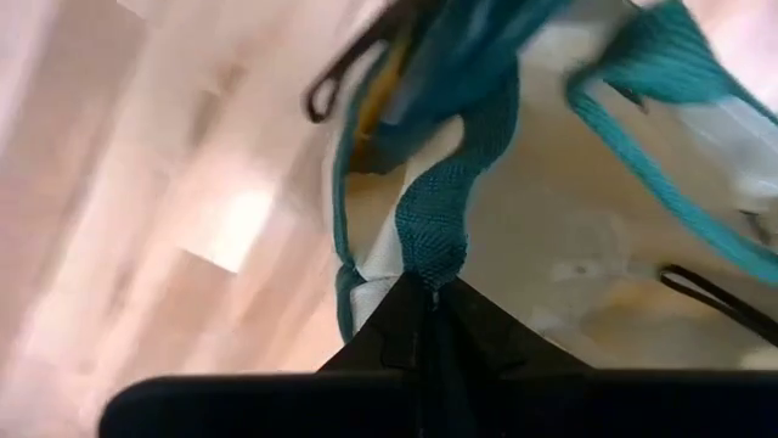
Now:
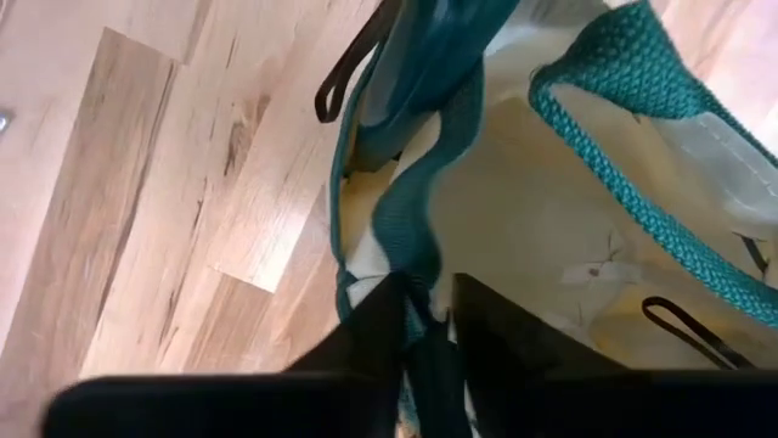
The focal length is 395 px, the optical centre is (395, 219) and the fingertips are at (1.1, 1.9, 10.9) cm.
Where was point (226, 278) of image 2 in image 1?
[185, 254]
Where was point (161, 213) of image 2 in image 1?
[117, 182]
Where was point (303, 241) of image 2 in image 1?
[269, 221]
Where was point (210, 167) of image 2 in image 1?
[175, 137]
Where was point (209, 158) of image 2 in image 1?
[175, 128]
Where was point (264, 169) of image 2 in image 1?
[234, 145]
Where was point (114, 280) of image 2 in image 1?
[60, 249]
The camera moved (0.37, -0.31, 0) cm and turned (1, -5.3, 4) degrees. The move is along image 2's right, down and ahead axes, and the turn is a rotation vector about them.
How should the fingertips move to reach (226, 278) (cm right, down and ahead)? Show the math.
Match in image 1: (185, 254)
Lens distortion: small
Without the rotation = (185, 254) rotated by (-1, 5.3, -4) degrees = (232, 272)
Parallax in x = 232 − 226 = 6 px, too small to triangulate
Estimated depth ≈ 23.1 cm
Right of the camera = (x − centre x) × depth / focal length = (226 − 395) × 23.1 / 395 = -9.9 cm
Down from the camera = (y − centre y) × depth / focal length = (278 − 219) × 23.1 / 395 = 3.5 cm
From the fingertips = (right, down, depth) − fingertips = (-9.9, 3.5, 23.1) − (1.1, 1.9, 10.9) = (-11.0, 1.6, 12.2) cm
If I closed now, would that point be between the fingertips? no
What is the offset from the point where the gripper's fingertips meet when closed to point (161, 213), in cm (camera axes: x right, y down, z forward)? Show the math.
Match in image 1: (117, 182)
Lens distortion: small
Without the rotation = (117, 182) rotated by (-1, 5.3, -4) degrees = (167, 208)
Parallax in x = 167 − 161 = 6 px, too small to triangulate
Estimated depth ≈ 22.0 cm
Right of the camera ≈ -13.2 cm
Down from the camera ≈ -0.3 cm
From the fingertips = (right, down, depth) − fingertips = (-13.2, -0.3, 22.0) − (1.1, 1.9, 10.9) = (-14.3, -2.2, 11.1) cm
If I closed now, would that point be between the fingertips? no
